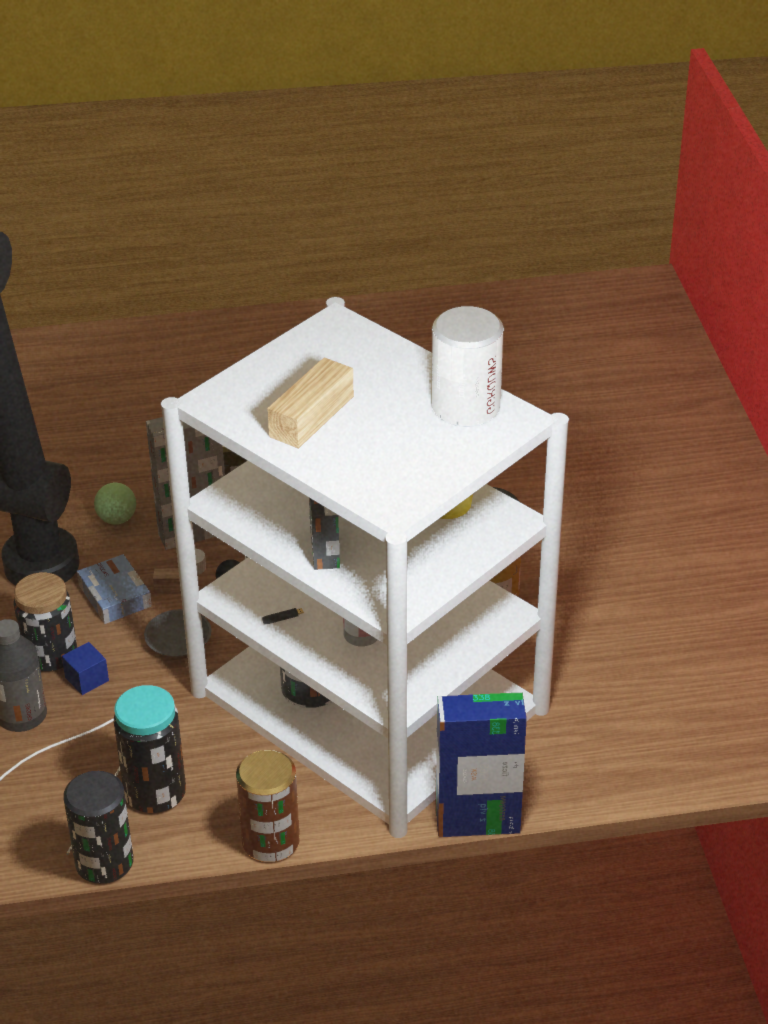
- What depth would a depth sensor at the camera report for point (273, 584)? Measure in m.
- 2.33 m
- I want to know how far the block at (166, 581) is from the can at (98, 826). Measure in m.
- 0.49 m
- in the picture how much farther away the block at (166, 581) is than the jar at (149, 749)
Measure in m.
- 0.35 m
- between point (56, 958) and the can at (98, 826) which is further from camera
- Point (56, 958)
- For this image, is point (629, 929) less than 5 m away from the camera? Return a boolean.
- True
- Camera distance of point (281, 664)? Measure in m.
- 2.24 m
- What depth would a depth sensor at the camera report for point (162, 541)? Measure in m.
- 2.62 m
